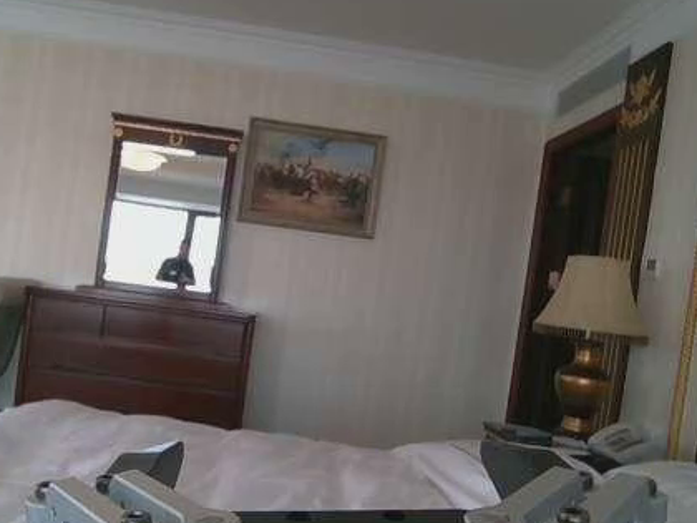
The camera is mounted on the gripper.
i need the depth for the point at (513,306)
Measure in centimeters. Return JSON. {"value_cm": 392.8}
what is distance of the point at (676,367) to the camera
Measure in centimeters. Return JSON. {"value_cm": 243.4}
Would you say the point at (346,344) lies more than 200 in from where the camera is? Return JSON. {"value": false}
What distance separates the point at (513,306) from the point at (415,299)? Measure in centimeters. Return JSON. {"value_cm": 58.5}
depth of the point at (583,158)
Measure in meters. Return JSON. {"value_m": 3.665}
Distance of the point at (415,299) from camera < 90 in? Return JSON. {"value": false}
